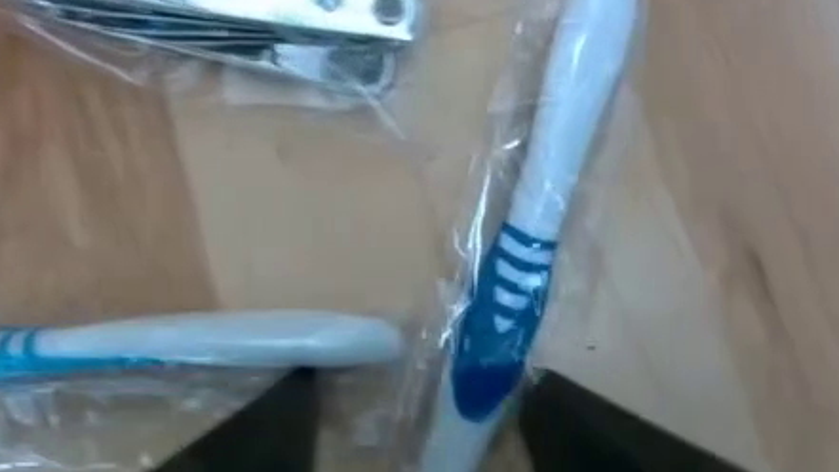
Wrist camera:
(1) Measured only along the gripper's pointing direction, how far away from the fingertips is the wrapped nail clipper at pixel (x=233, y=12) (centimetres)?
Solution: 0.9 centimetres
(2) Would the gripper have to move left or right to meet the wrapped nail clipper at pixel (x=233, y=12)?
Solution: left
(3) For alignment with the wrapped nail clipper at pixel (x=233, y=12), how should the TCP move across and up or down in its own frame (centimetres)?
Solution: left: 3.1 centimetres / up: 6.2 centimetres
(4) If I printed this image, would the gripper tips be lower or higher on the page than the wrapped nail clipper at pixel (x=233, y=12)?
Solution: lower
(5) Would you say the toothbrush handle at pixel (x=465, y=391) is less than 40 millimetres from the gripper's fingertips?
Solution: yes
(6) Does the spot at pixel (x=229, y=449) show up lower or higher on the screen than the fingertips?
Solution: lower
